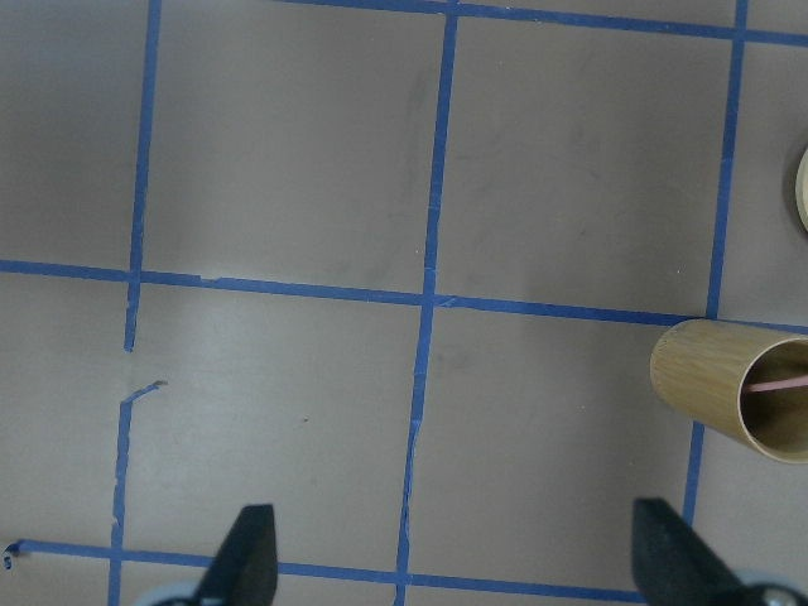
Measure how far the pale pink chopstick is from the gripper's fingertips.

13.9 inches.

